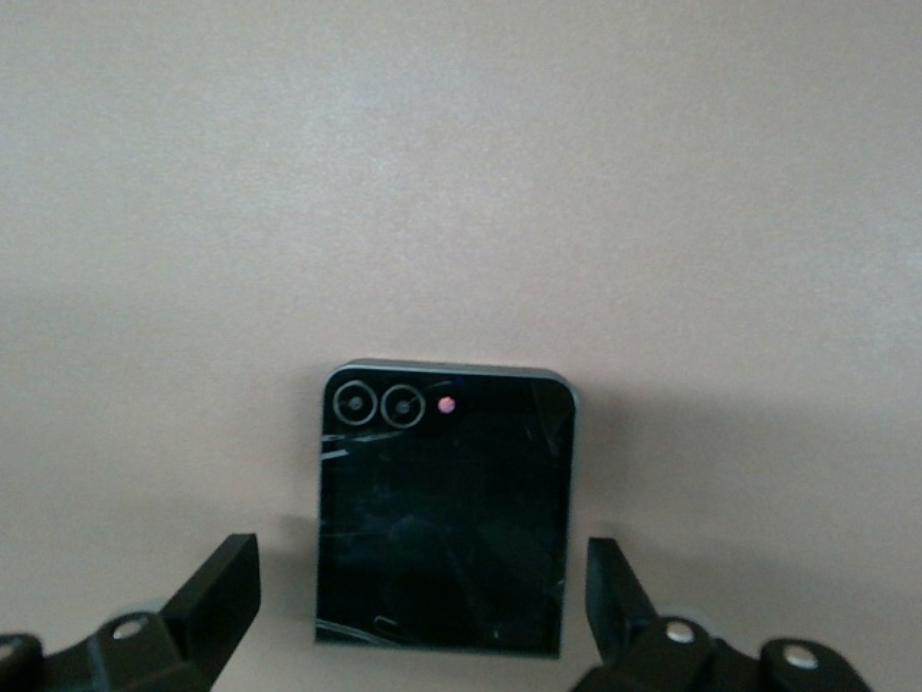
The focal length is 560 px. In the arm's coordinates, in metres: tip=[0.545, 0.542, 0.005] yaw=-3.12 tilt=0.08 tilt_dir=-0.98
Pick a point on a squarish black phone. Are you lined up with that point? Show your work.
Squarish black phone: at (442, 508)
Where the gripper would land: (427, 551)
Error right in the image ≈ 0.005 m
Error up in the image ≈ 0.014 m
Image right, in the arm's axes = (cos(yaw), sin(yaw)) = (cos(-3.12), sin(-3.12)) = (-1.000, -0.022)
Image up, in the arm's axes = (-sin(yaw), cos(yaw)) = (0.022, -1.000)
Move = error right · image right + error up · image up = 0.005 · (-1.000, -0.022) + 0.014 · (0.022, -1.000) = (-0.005, -0.014) m
New position = tip + move = (0.545, 0.542) + (-0.005, -0.014) = (0.540, 0.528) m
Length of the move = √((-0.005)² + (-0.014)²) = 0.015 m
Lined up (within 0.02 m)? 0.015 < 0.02, so yes
